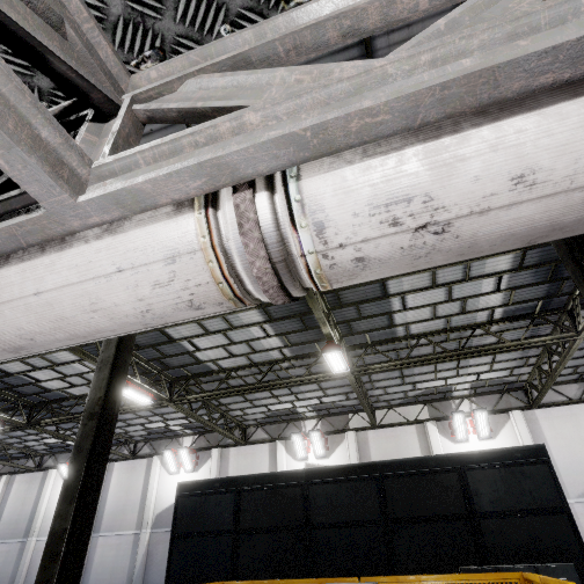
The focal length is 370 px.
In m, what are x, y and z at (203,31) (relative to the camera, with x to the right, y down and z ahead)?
(-0.34, -1.01, 1.49)

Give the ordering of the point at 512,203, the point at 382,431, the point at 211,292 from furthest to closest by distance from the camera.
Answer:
the point at 382,431, the point at 211,292, the point at 512,203

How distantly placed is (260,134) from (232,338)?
12706 mm

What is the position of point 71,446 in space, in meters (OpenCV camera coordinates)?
(-14.60, 10.28, 24.21)

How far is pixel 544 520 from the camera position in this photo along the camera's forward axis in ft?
26.0

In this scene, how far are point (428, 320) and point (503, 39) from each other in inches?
496

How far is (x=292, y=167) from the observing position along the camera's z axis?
112 centimetres

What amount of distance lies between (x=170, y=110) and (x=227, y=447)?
888 inches

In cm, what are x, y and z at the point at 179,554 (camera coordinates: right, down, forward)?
(-309, 719, 986)

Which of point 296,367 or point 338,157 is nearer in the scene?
point 338,157

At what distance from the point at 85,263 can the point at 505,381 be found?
20320mm

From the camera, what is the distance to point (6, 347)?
1.47 metres

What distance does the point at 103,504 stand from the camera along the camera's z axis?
21.8 metres

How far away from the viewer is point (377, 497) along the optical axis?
9163mm

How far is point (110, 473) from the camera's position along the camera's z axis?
2283 centimetres

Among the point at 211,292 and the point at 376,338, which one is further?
the point at 376,338

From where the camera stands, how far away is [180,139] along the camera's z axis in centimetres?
115

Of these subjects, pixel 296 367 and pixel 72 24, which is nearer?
pixel 72 24

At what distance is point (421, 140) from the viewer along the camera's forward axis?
3.35 ft

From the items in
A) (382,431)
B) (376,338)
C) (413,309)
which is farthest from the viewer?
(382,431)

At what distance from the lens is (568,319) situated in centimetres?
1226

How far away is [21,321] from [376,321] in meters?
12.1

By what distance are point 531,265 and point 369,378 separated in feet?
27.2
